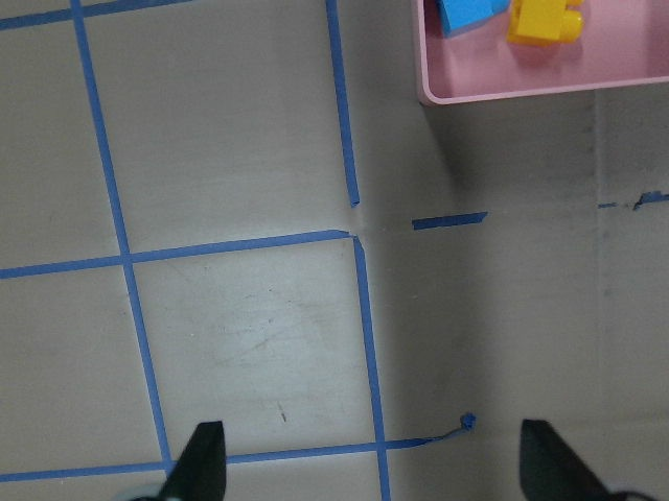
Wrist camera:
The surface at (513, 426) appears at a camera distance of 20 inches.
In camera coordinates, the surface at (3, 97) has a depth of 19 inches.
The surface at (197, 200) lies at a distance from the surface at (102, 41) of about 7 inches.
The camera is separated from the surface at (102, 41) by 18 inches.
From the lens, the surface at (410, 126) is about 18 inches away.
